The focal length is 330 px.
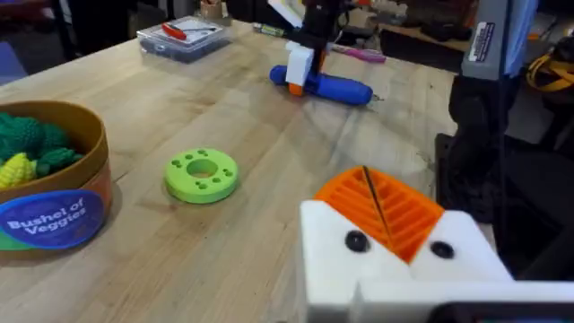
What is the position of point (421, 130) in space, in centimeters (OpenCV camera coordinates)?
(25.0, -6.2, 59.8)

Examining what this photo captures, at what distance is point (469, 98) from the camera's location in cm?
40.5

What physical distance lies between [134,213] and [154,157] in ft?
0.330

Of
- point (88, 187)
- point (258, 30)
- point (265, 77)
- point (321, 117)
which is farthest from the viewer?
point (258, 30)

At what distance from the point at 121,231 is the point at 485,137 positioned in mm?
442

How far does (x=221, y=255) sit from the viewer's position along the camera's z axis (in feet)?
1.079

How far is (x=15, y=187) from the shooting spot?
240 mm

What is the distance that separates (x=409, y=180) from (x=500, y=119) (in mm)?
135

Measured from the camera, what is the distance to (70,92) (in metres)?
0.539

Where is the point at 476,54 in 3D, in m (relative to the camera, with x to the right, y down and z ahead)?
(0.228, -0.131, 0.387)

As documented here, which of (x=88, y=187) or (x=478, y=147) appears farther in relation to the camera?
(x=478, y=147)

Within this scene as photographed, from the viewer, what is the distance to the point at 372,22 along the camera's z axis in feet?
5.166

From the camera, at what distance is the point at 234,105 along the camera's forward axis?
579mm

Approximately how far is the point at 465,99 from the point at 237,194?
0.309 m

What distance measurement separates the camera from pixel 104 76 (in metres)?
0.601

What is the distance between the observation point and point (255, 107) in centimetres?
58.3

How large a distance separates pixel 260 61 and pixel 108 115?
1.222ft

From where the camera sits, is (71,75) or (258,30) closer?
(71,75)

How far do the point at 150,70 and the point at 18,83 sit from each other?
0.211 m

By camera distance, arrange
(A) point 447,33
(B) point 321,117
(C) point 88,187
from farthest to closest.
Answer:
(A) point 447,33, (B) point 321,117, (C) point 88,187

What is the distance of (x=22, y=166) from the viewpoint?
25.1 cm

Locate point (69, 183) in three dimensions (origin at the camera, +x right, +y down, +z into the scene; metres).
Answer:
(-0.173, 0.015, 0.262)

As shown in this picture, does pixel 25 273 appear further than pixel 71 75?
No
